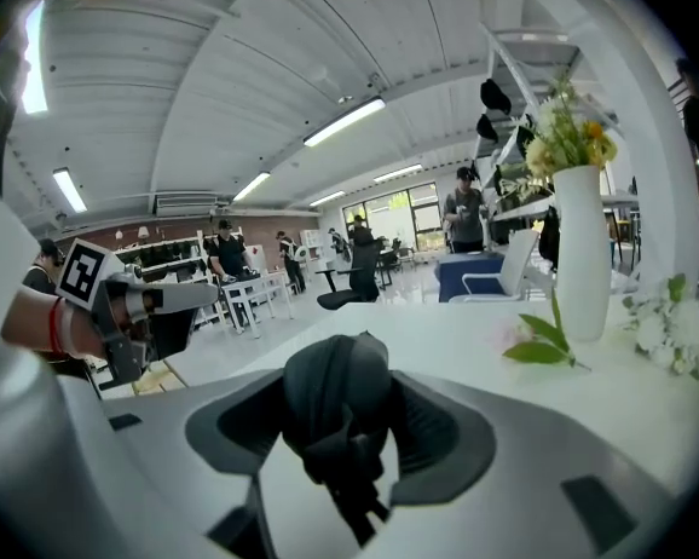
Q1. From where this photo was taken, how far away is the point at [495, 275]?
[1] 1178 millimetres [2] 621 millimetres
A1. 1

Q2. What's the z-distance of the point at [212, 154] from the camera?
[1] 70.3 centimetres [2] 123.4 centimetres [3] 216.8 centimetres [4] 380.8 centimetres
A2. 3

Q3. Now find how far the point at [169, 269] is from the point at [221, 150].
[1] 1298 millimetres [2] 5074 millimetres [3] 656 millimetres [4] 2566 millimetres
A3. 4

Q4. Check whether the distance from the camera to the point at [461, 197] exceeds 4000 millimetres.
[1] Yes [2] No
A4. 2

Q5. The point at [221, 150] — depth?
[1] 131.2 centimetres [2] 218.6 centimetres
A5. 2

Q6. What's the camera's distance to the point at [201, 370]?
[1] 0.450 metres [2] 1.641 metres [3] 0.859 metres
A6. 2

